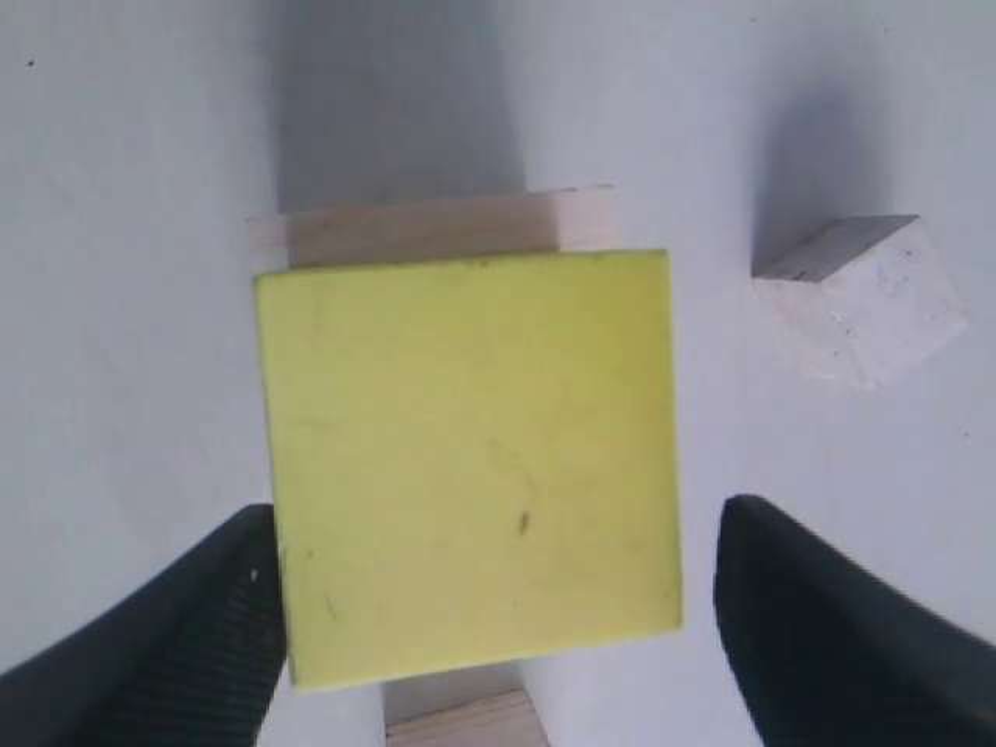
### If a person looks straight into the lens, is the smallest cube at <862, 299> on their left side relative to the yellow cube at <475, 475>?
yes

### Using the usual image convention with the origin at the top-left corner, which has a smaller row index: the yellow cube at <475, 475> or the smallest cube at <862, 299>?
the smallest cube

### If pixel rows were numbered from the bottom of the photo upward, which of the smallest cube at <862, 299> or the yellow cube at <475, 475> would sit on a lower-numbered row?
the yellow cube

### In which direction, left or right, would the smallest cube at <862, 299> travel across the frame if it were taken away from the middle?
right

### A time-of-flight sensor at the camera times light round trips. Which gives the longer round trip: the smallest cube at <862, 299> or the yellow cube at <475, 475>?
the smallest cube

